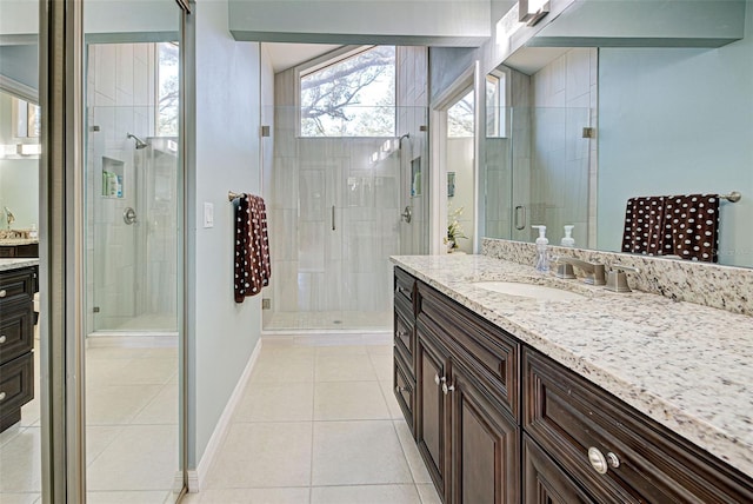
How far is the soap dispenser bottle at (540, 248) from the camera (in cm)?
197.1
